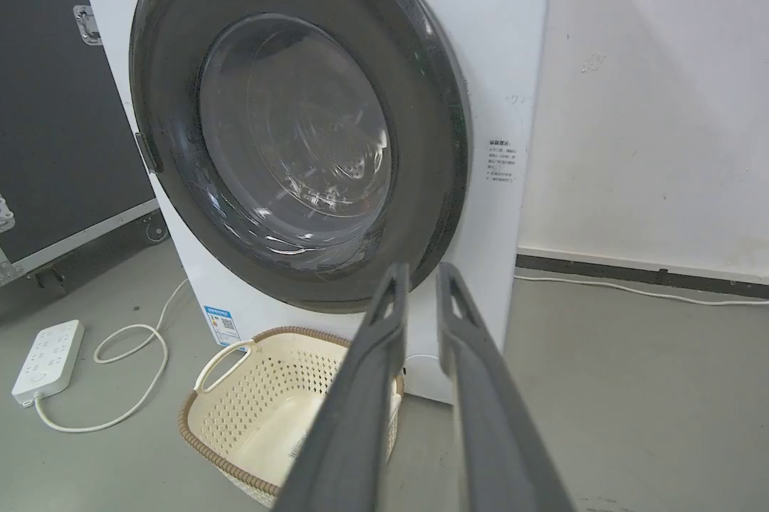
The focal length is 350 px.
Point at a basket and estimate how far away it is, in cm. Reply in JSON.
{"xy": [246, 417], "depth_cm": 60.8}
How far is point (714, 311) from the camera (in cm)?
84.5
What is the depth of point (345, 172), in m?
0.49
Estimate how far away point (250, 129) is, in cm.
51.1
